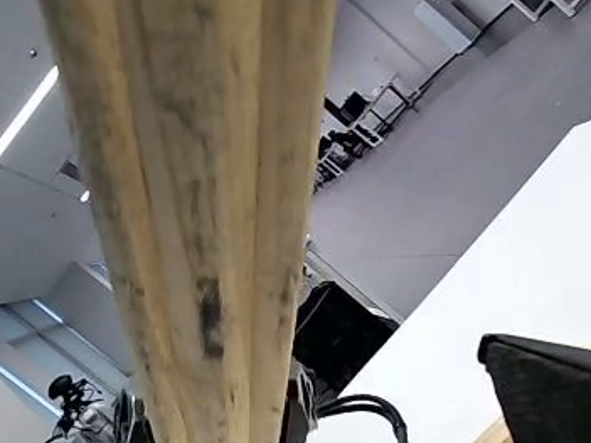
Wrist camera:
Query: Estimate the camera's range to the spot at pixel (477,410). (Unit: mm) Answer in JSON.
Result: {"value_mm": 456}
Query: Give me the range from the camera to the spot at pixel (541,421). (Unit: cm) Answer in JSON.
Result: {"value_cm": 7.9}
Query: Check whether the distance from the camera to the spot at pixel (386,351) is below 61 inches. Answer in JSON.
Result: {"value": true}
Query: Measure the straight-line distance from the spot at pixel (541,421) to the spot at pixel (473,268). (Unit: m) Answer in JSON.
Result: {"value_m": 0.658}
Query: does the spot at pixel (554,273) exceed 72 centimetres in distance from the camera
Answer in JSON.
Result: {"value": false}
